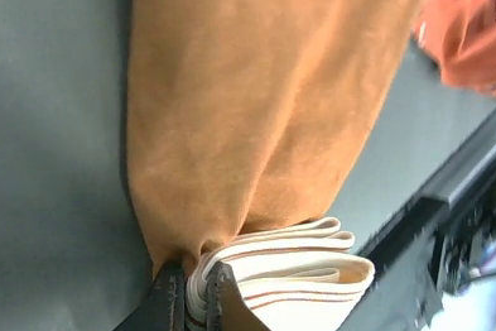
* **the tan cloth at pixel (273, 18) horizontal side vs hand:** right
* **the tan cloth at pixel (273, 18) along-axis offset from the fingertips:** 0.033 metres
